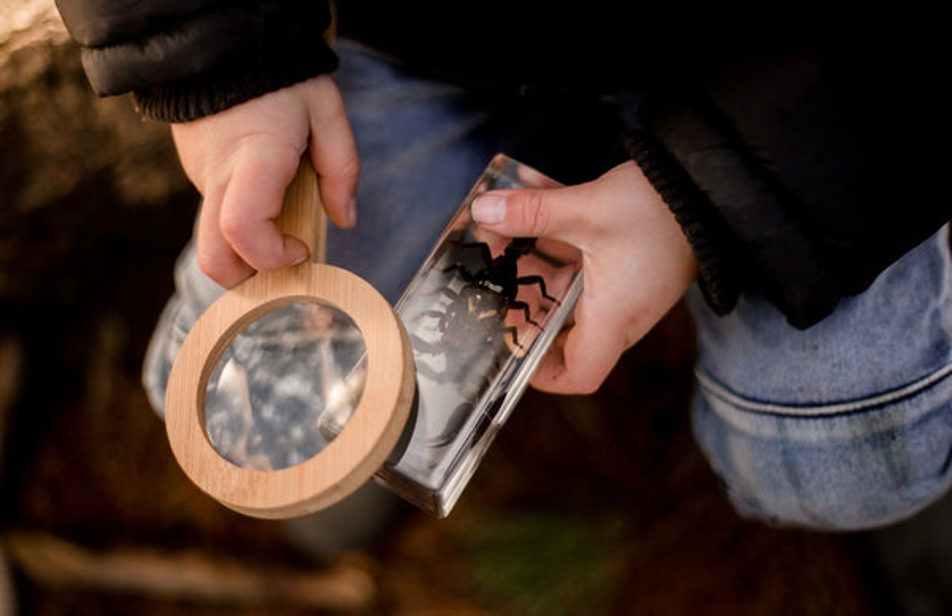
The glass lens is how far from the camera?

~25.5 centimeters

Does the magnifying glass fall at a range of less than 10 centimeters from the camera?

No

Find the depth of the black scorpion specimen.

~27.7 centimeters

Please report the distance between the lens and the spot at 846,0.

~25.1 centimeters

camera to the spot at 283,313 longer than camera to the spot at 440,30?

No

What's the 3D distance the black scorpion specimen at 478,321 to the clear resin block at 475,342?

~0.7 centimeters

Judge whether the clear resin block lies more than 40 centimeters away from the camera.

No

